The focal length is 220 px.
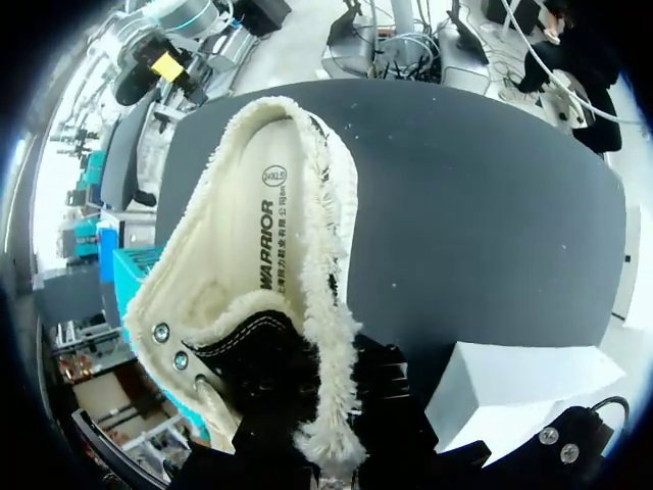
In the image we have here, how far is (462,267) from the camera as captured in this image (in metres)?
0.251

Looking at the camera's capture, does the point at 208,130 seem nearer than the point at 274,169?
No

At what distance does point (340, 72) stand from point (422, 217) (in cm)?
101.8

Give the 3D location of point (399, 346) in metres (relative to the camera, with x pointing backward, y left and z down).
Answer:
(-0.285, -0.092, 0.137)

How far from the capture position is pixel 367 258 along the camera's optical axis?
291mm

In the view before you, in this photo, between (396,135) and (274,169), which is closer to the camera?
(274,169)

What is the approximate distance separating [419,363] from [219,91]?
6.878 ft

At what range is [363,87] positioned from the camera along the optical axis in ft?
0.879

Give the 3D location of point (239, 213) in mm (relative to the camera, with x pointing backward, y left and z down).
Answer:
(-108, 53, -21)

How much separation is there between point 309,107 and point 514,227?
1.195 ft

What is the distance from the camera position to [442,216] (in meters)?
0.255

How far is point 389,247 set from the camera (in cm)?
28.1

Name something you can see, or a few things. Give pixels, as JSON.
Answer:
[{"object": "printed insole", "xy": [266, 239]}]

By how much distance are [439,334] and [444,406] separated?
0.108 m

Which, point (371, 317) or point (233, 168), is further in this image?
point (371, 317)

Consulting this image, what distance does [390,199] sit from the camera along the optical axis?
0.901ft

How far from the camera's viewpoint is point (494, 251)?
9.22 inches

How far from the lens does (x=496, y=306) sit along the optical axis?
236 mm
